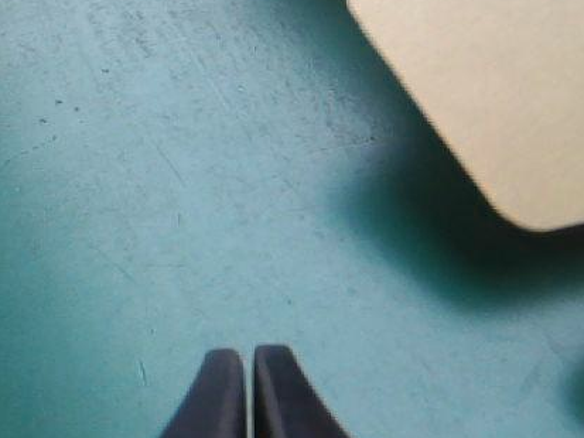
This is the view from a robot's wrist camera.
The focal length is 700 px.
Prompt: Which lies at the greater depth: point (529,103) or point (106,105)?
a) point (529,103) b) point (106,105)
Response: b

Prompt: Need the farther of point (0,154) and point (570,93) from the camera.
a) point (0,154) b) point (570,93)
Response: a

Prompt: Is it the case that point (406,400) lies farther from the camera than point (395,149)?
a) Yes b) No
Response: b

